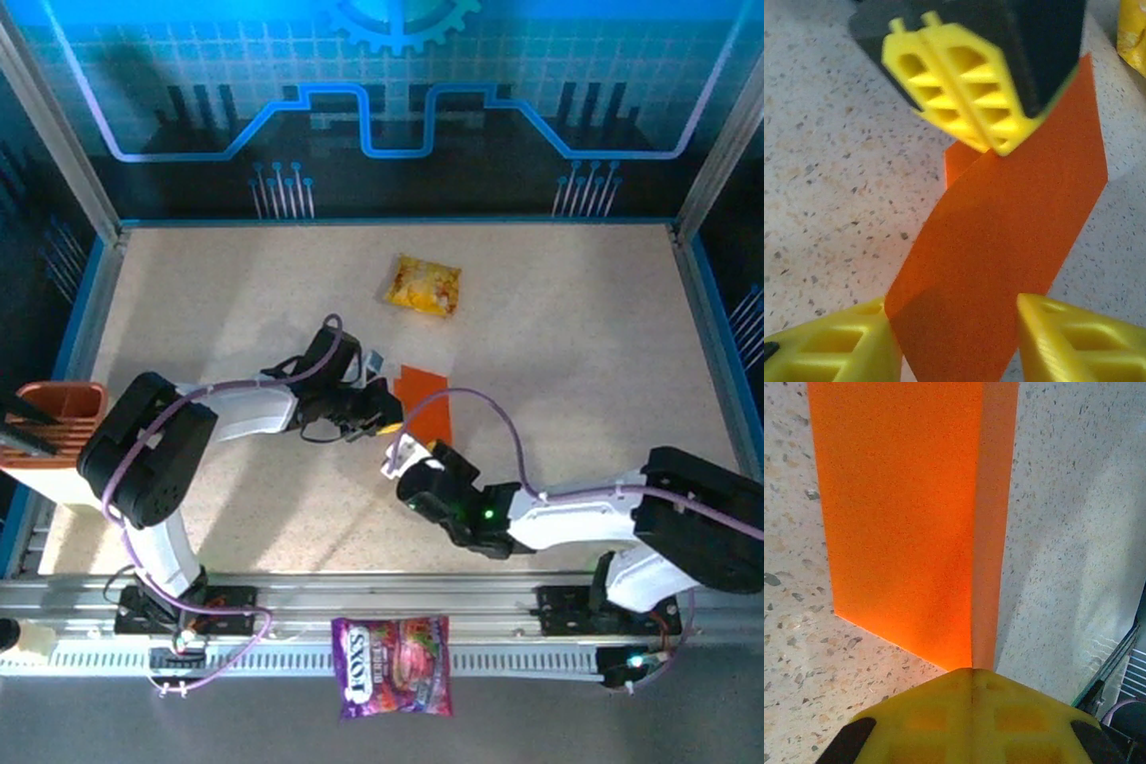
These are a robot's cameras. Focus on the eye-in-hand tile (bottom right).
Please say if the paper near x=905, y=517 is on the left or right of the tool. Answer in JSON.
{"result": "left"}
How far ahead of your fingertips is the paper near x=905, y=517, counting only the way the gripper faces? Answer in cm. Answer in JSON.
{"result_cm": 1.2}
